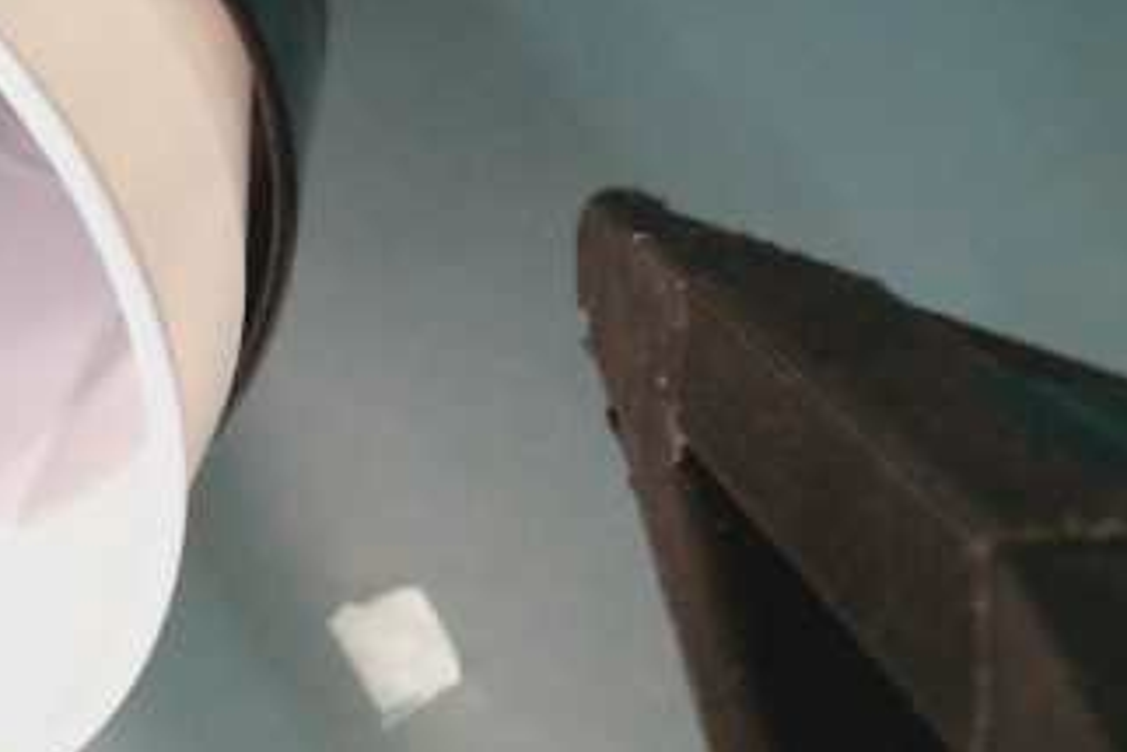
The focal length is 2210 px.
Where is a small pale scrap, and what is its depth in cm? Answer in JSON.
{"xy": [393, 634], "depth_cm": 26.0}
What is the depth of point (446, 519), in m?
0.253
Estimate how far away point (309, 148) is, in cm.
23.9
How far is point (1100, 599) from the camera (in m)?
0.067
